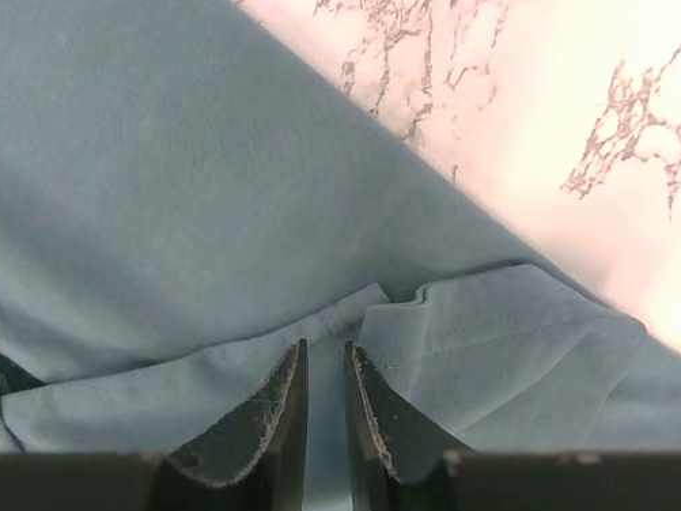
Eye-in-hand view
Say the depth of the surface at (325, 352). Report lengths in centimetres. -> Somewhere near 17.9 centimetres.
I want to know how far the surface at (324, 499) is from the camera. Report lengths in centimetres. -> Roughly 19.2 centimetres from the viewpoint.
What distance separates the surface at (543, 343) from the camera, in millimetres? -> 180 millimetres from the camera.
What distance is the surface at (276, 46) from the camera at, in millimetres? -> It's roughly 152 millimetres from the lens.
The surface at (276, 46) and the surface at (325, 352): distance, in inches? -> My estimate is 3.8 inches.
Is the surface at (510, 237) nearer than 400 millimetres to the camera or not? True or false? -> True.
